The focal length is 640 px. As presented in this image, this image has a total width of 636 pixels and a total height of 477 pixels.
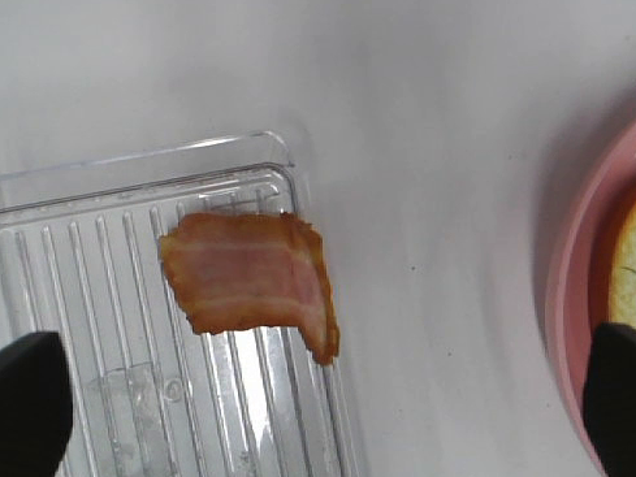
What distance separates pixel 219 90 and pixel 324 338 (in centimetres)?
12.9

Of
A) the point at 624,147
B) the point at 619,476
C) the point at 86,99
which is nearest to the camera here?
the point at 619,476

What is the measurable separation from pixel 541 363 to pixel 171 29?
209 millimetres

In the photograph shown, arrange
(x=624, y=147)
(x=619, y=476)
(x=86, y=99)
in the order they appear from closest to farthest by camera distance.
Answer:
(x=619, y=476) → (x=624, y=147) → (x=86, y=99)

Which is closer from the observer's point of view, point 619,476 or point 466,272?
point 619,476

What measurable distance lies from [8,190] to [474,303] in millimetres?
198

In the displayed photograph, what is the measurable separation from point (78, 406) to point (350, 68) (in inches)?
7.08

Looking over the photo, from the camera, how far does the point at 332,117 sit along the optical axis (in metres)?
0.266

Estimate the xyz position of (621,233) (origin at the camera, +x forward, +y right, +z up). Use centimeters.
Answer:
(24.9, 11.7, 0.2)

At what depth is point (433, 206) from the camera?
0.269 metres

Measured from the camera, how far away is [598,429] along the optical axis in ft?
0.389

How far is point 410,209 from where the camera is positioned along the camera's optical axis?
0.269 metres

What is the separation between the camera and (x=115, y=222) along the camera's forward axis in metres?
0.267

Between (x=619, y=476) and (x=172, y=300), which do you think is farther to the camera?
(x=172, y=300)

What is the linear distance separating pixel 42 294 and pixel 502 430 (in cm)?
20.0

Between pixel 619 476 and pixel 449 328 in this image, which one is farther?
pixel 449 328

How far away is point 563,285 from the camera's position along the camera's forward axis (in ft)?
0.801

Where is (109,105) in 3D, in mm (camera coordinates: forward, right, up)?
(264, -86, 55)

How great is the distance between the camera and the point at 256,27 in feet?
0.861

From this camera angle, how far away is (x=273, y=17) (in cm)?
26.2

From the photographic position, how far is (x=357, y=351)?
274 millimetres

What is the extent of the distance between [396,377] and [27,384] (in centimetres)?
19.0

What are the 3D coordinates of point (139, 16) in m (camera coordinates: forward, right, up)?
(0.261, -0.073, 0.091)
